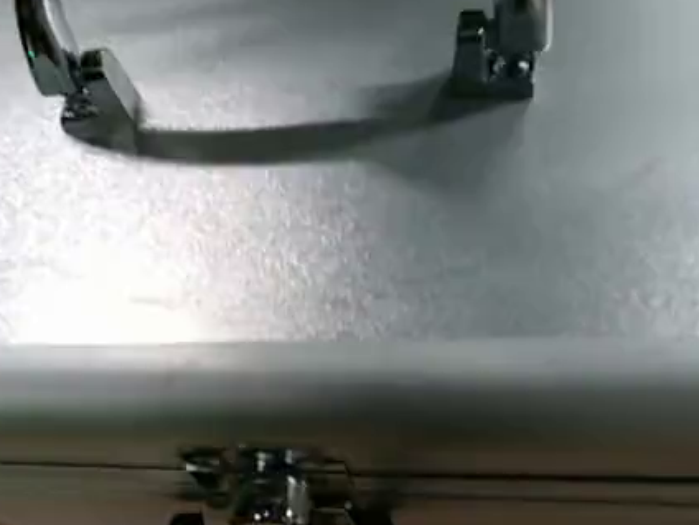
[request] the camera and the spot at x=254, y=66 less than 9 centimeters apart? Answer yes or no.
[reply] no
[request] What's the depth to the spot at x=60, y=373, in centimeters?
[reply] Roughly 11.3 centimeters.
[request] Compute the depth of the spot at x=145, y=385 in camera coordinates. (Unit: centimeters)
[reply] It's 11.0 centimeters away.
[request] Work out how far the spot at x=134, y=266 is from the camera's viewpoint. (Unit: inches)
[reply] Around 4.9 inches.
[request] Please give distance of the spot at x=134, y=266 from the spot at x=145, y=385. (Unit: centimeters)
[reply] ~2.6 centimeters
